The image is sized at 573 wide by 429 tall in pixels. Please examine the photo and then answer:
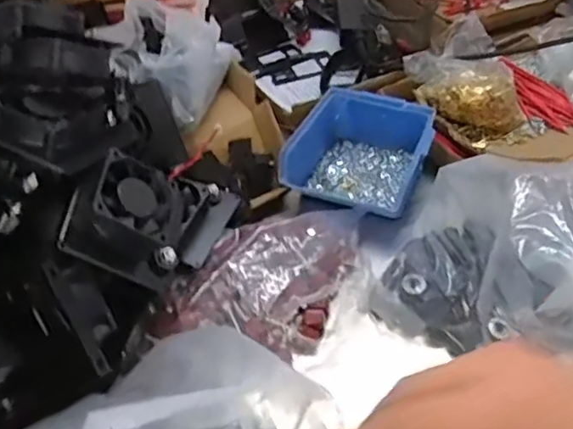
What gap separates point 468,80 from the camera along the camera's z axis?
1.991 feet

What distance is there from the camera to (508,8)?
2.744 feet

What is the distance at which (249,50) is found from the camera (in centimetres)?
80.2

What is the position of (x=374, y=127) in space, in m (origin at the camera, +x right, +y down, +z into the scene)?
(0.096, -0.095, 0.626)

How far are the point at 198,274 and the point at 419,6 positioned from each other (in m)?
0.550

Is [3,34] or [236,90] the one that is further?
[236,90]

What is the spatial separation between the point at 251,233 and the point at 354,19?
1.287ft

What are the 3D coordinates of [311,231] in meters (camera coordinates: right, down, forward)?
(0.024, 0.015, 0.540)

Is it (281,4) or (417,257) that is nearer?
(417,257)

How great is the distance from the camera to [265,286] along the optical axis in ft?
1.580

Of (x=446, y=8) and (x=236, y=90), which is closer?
(x=236, y=90)

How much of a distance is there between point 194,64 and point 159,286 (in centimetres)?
21.7

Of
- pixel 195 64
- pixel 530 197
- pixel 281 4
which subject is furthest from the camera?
pixel 281 4

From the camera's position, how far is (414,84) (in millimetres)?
656

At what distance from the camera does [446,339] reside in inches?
18.33

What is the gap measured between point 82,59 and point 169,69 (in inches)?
3.10

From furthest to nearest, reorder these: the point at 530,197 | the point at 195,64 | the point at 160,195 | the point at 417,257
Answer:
1. the point at 195,64
2. the point at 417,257
3. the point at 160,195
4. the point at 530,197

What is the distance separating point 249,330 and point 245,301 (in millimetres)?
25

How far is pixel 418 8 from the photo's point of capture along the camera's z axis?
0.828m

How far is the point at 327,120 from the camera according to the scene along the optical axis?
63.7 centimetres

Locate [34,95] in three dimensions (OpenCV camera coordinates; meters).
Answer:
(-0.184, -0.089, 0.453)

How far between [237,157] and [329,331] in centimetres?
19.9

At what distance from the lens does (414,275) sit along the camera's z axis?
48.9 centimetres
